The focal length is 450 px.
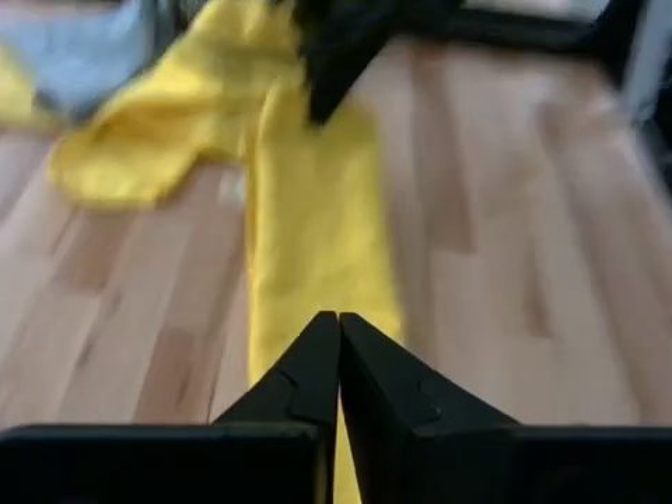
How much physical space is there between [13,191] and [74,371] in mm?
166

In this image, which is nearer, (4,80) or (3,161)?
(3,161)

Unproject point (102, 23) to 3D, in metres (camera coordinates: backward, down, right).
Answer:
(-0.442, -0.232, -0.237)

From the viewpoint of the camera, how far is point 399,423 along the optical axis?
6.2cm

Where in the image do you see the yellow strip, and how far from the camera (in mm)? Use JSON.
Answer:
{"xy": [315, 240], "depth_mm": 324}

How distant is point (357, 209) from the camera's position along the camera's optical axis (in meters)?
0.346

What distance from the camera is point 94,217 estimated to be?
0.326 metres

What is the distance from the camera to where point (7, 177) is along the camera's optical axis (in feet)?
1.103

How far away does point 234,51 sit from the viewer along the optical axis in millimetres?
407

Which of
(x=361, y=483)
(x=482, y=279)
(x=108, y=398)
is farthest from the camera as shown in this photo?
(x=482, y=279)

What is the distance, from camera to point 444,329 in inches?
12.35

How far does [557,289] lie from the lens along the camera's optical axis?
348 millimetres

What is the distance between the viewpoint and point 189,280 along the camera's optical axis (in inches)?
12.08

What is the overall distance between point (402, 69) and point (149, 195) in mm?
306

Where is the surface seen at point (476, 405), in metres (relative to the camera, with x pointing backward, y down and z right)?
(-0.065, 0.021, 0.020)

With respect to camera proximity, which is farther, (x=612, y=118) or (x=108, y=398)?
(x=612, y=118)

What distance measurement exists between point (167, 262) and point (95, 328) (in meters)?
0.064

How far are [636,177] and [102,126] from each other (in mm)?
477
